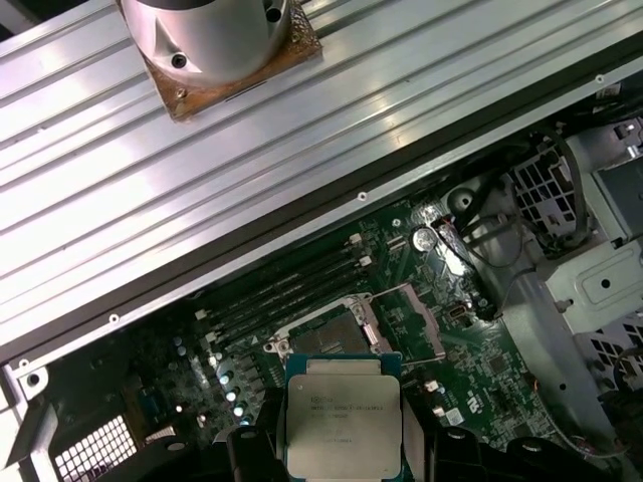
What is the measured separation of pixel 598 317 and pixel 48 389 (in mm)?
329

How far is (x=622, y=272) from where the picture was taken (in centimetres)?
26.0

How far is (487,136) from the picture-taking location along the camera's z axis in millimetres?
200

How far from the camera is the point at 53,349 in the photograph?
0.639 feet

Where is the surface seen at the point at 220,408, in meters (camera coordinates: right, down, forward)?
(-0.086, 0.138, 0.336)

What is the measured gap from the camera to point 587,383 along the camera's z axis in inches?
13.71

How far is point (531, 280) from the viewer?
356mm

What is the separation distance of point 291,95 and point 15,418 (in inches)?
12.22

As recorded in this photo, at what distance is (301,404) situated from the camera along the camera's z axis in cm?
14.6

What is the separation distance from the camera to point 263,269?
34.6 centimetres

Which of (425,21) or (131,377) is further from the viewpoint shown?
(425,21)

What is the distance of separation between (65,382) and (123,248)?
0.521ft

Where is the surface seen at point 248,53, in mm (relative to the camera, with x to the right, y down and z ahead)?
(-63, -166, 341)

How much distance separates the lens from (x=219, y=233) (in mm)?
355

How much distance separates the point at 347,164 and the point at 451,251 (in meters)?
0.12

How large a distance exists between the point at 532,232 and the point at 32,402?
1.217ft

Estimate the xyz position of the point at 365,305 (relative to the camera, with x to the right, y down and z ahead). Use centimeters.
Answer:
(3.6, 5.1, 33.6)

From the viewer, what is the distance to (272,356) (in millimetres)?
339

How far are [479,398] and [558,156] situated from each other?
0.20 metres

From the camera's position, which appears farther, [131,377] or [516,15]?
[516,15]
